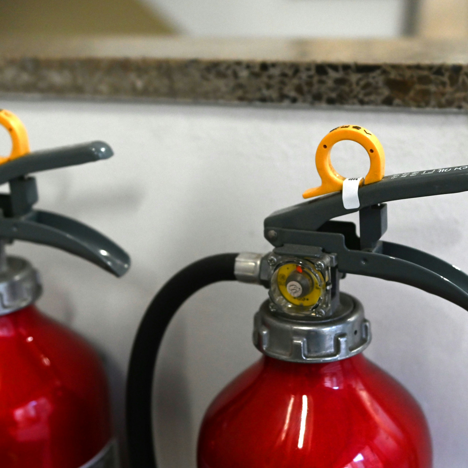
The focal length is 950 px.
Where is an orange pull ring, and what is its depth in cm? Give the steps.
Position in the image: (330, 170)
Edge pixels: (303, 194), (377, 139)
Size in the image = sqrt((377 - 303)**2 + (194 - 139)**2) = 92 px
Real size ~ 5.0 cm
Depth = focal length * real size / size in the image = 950 * 5.0 / 92 = 51.6 cm
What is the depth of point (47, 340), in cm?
66.2
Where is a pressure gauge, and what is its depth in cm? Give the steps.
Position in the image: (300, 286)
Edge pixels: (274, 266), (327, 307)
Size in the image = sqrt((327 - 274)**2 + (307 - 266)**2) = 67 px
Real size ~ 3.8 cm
Depth = focal length * real size / size in the image = 950 * 3.8 / 67 = 53.9 cm
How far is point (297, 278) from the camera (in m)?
0.542
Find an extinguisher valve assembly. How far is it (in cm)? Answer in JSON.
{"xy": [5, 224], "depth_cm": 61.6}
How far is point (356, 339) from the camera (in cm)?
55.8
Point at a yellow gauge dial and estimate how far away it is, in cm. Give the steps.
Position in the image: (298, 285)
Edge pixels: (279, 268), (317, 301)
Size in the image = sqrt((317 - 279)**2 + (301 - 268)**2) = 50 px
Real size ~ 2.9 cm
Depth = focal length * real size / size in the image = 950 * 2.9 / 50 = 55.1 cm
